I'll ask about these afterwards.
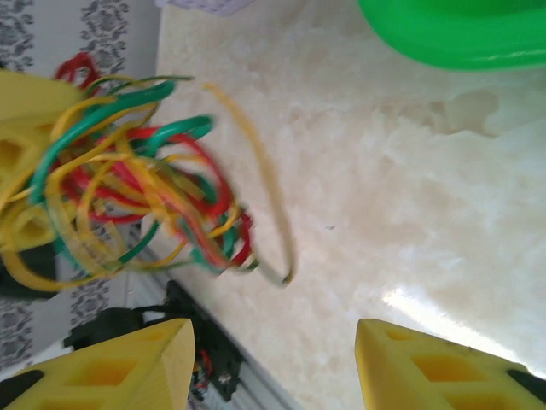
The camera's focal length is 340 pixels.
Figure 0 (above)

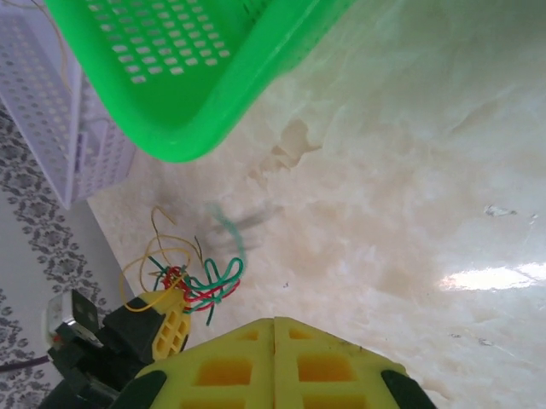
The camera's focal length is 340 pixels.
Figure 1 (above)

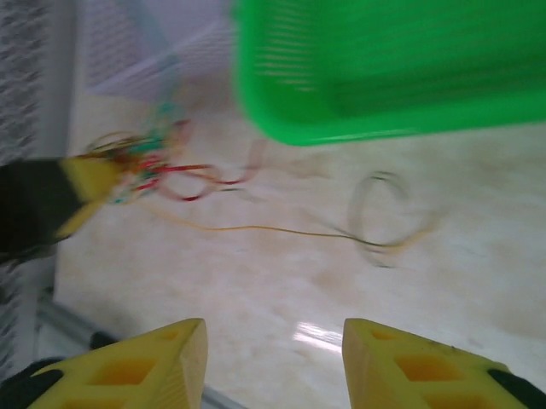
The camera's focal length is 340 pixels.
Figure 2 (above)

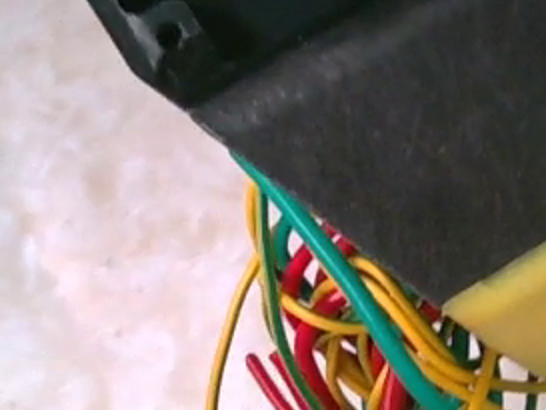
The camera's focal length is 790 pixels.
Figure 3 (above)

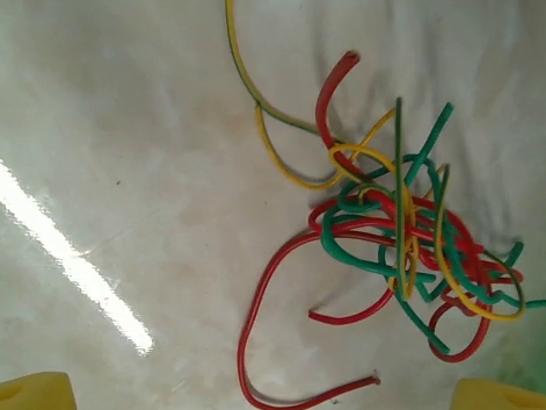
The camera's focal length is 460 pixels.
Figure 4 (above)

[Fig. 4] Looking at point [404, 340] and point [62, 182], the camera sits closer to point [62, 182].
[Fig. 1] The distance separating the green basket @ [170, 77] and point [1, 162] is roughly 603 millimeters.
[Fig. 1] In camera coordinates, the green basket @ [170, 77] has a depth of 197 millimeters.
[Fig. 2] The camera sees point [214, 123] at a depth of 420 millimeters.
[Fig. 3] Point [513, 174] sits 87 millimeters from the camera.
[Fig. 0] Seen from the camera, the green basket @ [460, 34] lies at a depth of 113 millimeters.
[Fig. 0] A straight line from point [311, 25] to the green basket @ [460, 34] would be 209 millimeters long.
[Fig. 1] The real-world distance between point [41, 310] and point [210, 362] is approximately 665 millimeters.
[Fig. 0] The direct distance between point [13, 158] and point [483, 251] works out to 230 millimeters.
